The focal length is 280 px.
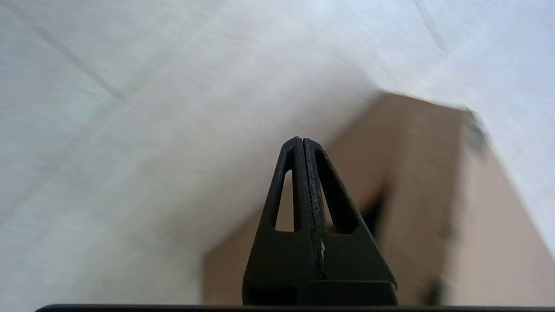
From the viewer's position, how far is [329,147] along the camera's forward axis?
0.365 meters

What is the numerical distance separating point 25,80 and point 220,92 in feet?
0.614

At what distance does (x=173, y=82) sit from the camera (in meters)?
0.302

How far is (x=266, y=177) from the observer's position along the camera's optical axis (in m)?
0.362

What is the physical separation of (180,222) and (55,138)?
0.163 meters

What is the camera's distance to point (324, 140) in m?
0.360

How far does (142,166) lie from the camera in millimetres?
323

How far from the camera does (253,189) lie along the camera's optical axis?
363 millimetres

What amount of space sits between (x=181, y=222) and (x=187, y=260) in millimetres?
58

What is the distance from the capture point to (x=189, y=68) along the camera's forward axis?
11.84 inches

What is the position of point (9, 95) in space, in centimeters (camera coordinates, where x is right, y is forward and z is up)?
(-26.3, 27.3, 6.3)

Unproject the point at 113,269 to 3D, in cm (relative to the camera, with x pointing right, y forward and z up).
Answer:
(-21.0, 35.5, -14.0)

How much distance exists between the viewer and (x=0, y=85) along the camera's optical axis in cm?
26.9

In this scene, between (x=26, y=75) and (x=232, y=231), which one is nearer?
(x=26, y=75)

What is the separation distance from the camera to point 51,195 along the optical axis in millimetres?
312

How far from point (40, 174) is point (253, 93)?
0.816 ft

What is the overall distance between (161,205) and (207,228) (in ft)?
0.216

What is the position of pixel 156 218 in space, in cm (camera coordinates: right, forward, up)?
(-15.1, 34.6, -7.2)

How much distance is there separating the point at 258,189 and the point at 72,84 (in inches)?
9.10
